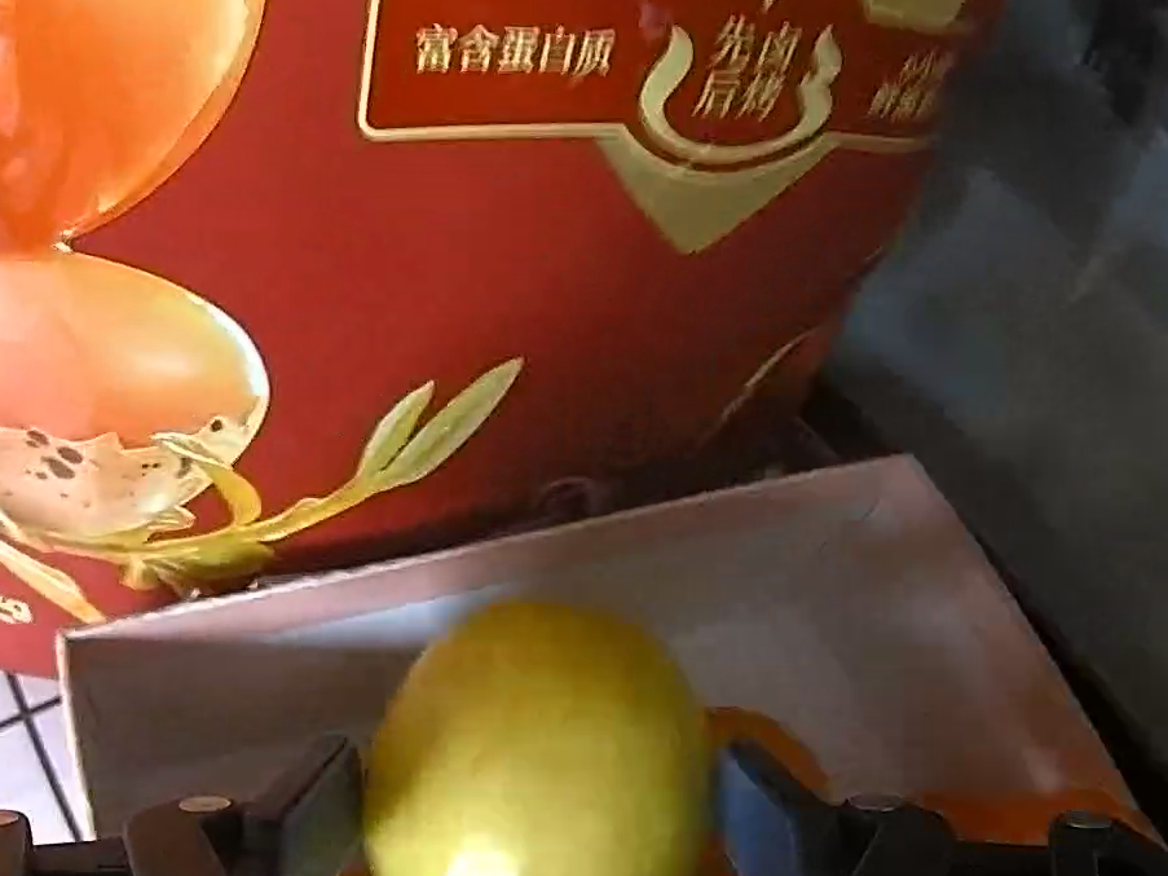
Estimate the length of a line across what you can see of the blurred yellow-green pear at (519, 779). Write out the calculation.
Physical size ~ 4.9 cm
Opposite edges: (364, 777), (717, 783)
Size in pixels = sqrt((717 - 364)**2 + (783 - 777)**2) = 353 px
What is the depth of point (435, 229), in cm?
13.9
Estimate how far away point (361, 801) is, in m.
0.131
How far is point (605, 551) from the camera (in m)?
0.200
